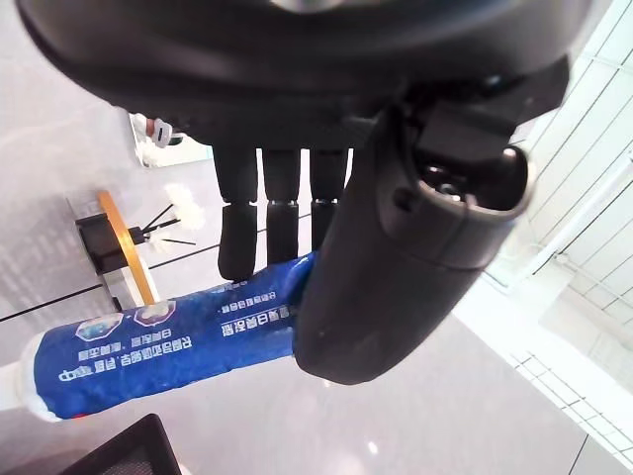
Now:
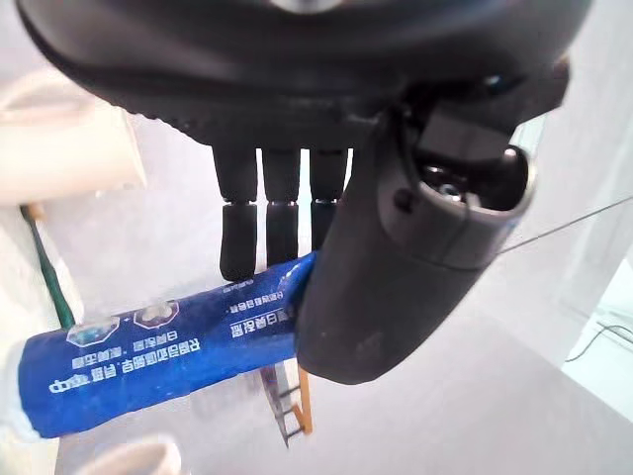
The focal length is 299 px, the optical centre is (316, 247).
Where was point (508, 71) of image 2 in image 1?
on the gripper
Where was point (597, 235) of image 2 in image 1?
out of view
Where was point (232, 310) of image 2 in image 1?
on the gripper
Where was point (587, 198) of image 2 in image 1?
out of view
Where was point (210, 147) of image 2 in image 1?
on the gripper
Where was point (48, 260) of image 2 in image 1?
hidden
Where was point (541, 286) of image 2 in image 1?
out of view
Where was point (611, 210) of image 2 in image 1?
out of view
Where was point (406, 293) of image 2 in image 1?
on the gripper
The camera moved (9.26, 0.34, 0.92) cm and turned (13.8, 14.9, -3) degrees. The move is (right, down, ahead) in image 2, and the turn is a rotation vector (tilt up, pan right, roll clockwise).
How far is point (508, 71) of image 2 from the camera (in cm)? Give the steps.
Same point in image 1: it moves with the camera, so can't triangulate
Estimated depth ≈ 4.8 cm
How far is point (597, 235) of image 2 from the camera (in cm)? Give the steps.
Same point in image 1: out of view, so can't triangulate
Estimated depth ≈ 28.4 cm
